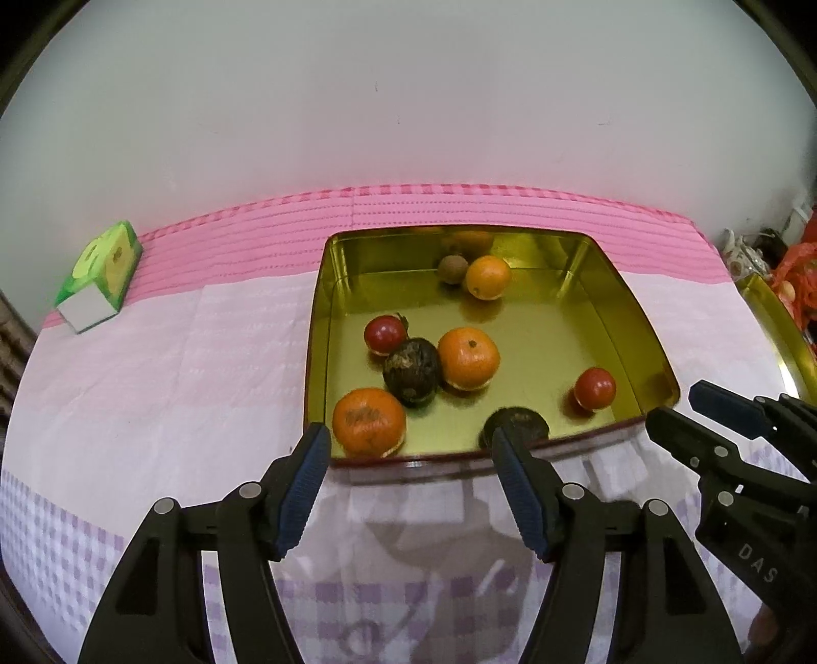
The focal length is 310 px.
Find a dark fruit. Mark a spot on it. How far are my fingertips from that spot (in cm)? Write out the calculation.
Where the fingertips would meet: at (408, 426), depth ≈ 13.1 cm
Dark fruit: at (412, 370), depth ≈ 18.4 cm
Ahead = object depth − fingertip depth = 18.4 − 13.1 = 5.3 cm
Right of the fingertips ≈ 0.2 cm
Down from the fingertips ≈ -2.0 cm
Straight-line distance = √(ahead² + right² + down²) = √(5.3² + 0.2² + (-2.0)²) = 5.7 cm
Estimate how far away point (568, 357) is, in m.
0.225
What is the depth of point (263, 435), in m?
0.188
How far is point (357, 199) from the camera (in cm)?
34.6
